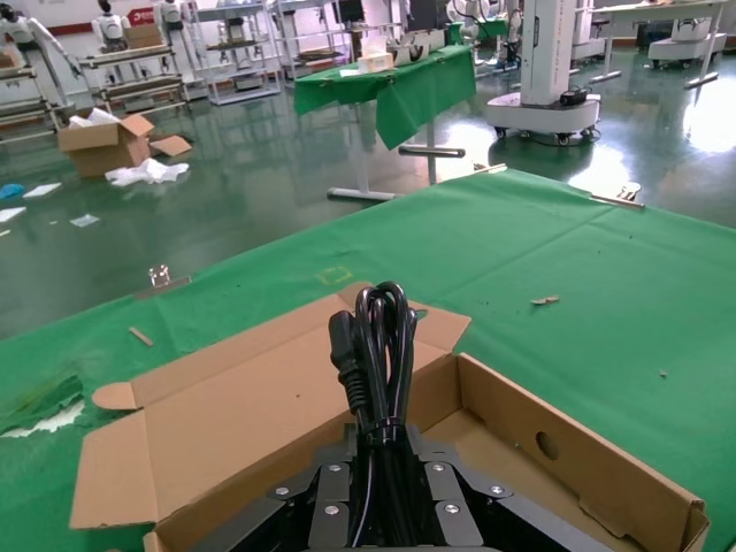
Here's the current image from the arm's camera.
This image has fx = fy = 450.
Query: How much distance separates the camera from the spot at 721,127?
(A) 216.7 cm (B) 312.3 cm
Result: (B) 312.3 cm
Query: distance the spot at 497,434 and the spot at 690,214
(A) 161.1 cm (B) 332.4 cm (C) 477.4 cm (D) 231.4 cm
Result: (D) 231.4 cm
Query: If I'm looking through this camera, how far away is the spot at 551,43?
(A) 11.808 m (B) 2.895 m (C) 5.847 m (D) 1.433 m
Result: (B) 2.895 m
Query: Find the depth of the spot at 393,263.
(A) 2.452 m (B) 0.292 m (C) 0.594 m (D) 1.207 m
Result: (C) 0.594 m
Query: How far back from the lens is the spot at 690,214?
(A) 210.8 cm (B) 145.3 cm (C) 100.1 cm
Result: (A) 210.8 cm
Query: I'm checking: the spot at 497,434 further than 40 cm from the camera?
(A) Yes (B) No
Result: (B) No
